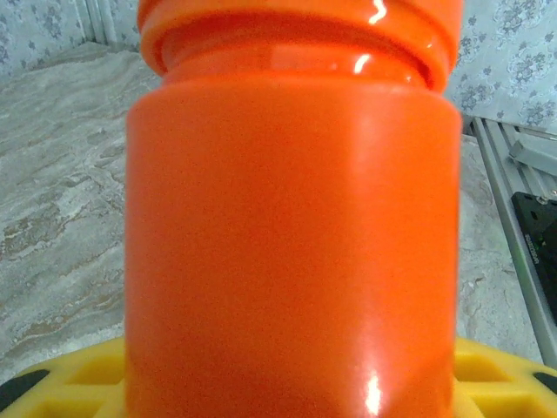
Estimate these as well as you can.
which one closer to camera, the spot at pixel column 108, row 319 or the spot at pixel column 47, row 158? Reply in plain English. Comparing the spot at pixel column 108, row 319 with the spot at pixel column 47, row 158, the nearer to the camera is the spot at pixel column 108, row 319.
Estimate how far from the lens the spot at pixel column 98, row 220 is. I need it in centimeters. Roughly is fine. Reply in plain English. The distance from the camera to the spot at pixel column 98, row 220 comes out to 34 centimetres.
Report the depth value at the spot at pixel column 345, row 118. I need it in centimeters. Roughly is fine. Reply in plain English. The distance between the lens and the spot at pixel column 345, row 118 is 5 centimetres.
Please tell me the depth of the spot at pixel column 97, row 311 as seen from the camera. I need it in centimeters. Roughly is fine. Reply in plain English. The distance from the camera to the spot at pixel column 97, row 311 comes out to 27 centimetres.
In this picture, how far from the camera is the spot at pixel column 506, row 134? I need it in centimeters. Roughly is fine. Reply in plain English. Along the camera's viewing axis, the spot at pixel column 506, row 134 is 58 centimetres out.
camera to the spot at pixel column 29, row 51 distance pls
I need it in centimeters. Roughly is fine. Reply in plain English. In camera coordinates, the spot at pixel column 29, row 51 has a depth of 54 centimetres.
